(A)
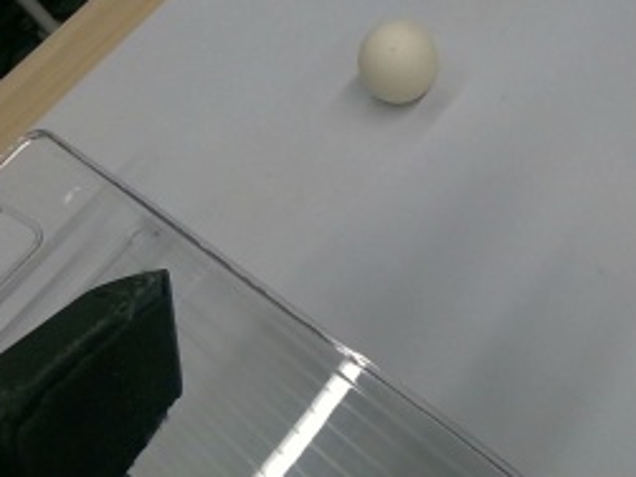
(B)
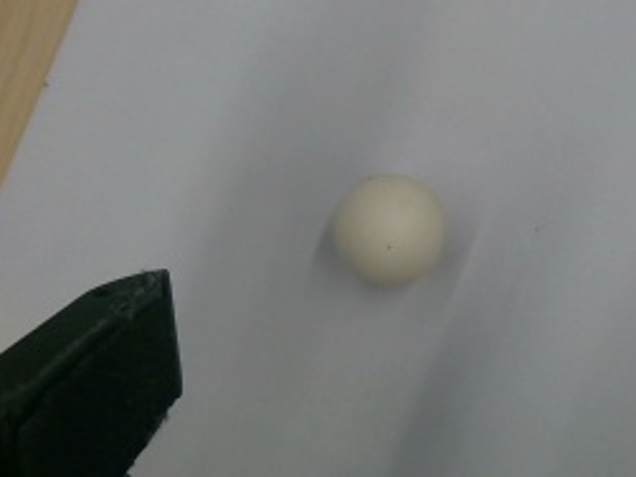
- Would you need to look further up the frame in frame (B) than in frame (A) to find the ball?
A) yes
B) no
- B
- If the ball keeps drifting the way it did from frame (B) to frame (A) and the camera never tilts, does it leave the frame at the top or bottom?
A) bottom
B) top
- B
